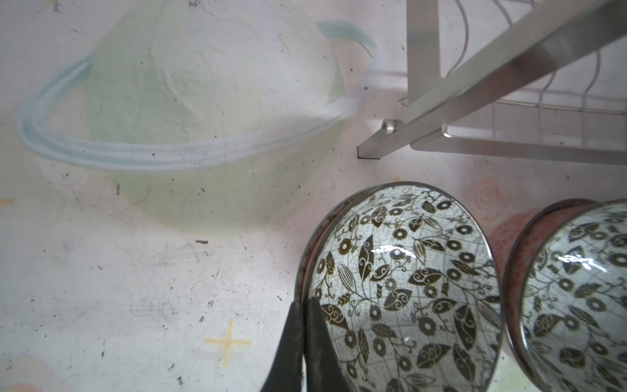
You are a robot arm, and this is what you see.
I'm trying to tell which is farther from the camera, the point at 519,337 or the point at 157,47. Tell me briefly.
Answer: That's the point at 157,47.
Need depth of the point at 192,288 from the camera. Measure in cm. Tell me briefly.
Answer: It's about 16 cm away.
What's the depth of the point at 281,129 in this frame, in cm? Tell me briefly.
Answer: Close to 18 cm.
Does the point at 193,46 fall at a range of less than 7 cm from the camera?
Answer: No
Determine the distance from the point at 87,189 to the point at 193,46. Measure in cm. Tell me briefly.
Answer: About 13 cm, straight-line.
